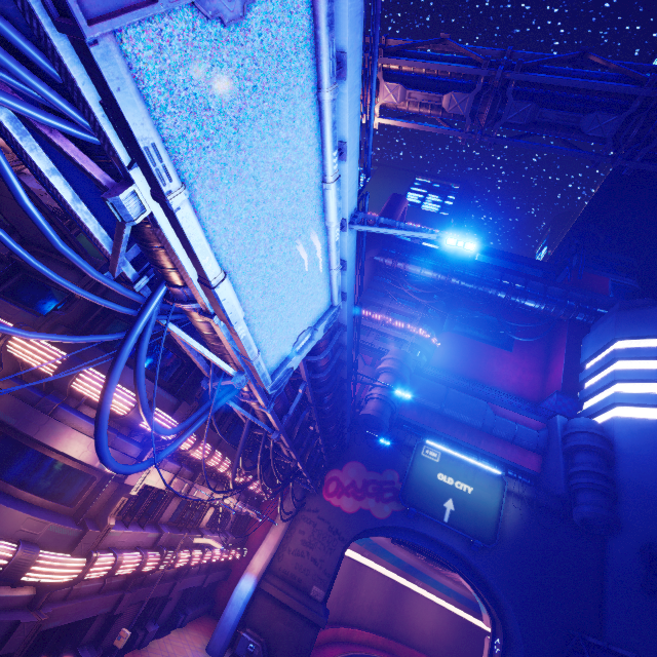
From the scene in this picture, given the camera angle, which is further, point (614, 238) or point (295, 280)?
point (614, 238)

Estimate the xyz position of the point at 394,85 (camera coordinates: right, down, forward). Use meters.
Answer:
(2.69, -9.87, 13.36)

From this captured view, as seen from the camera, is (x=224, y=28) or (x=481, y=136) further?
(x=481, y=136)

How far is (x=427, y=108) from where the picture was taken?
45.6 ft

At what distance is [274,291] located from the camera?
6.19 metres

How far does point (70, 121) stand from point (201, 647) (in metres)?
27.6

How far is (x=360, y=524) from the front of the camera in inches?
1038

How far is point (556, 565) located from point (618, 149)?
91.3ft

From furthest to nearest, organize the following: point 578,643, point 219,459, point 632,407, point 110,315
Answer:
point 632,407 > point 578,643 > point 219,459 > point 110,315

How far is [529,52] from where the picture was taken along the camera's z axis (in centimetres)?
1234

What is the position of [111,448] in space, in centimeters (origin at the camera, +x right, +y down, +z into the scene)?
(-717, 395, 1084)

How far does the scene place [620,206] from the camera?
55656 millimetres

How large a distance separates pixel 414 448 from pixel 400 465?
1913 mm

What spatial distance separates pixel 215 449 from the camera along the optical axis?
15.8m

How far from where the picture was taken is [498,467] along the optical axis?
3047 centimetres

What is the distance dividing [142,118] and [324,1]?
2762 mm

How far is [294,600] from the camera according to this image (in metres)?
23.4

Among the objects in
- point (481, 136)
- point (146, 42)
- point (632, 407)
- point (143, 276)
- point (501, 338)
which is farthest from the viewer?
point (501, 338)

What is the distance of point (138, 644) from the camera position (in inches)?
653

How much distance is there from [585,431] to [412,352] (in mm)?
21975

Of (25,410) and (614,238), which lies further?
(614,238)

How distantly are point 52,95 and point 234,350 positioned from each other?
4854 millimetres

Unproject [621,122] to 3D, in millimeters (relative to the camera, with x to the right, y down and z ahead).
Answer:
(10065, -7068, 11281)
